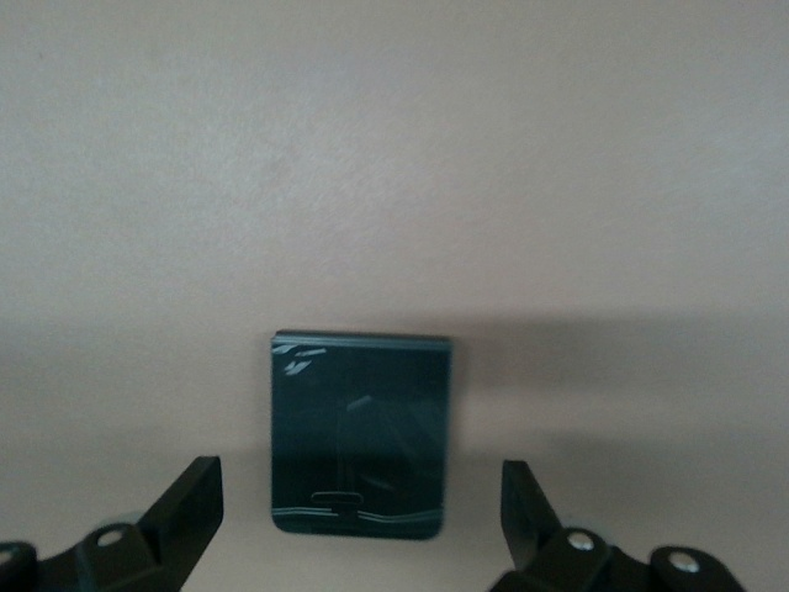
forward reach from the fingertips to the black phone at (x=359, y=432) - 0.029 meters
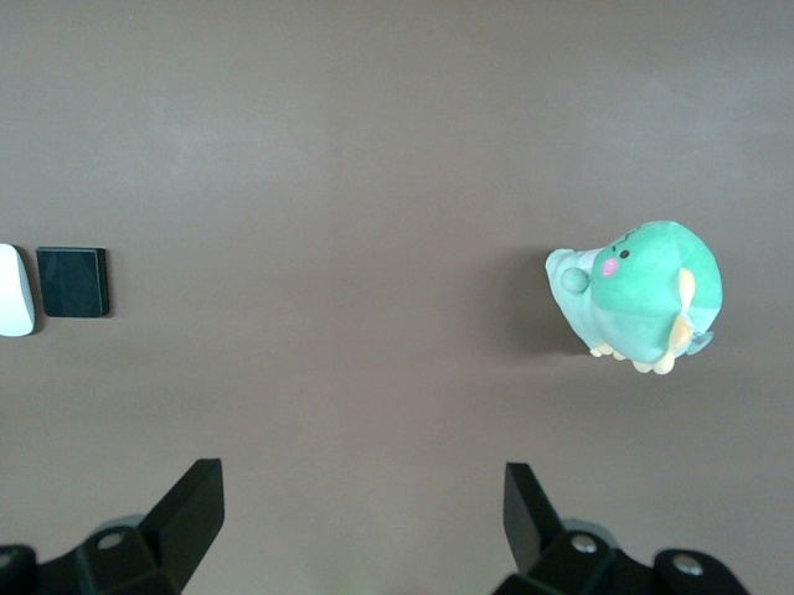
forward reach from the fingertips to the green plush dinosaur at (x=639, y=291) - 0.240 meters
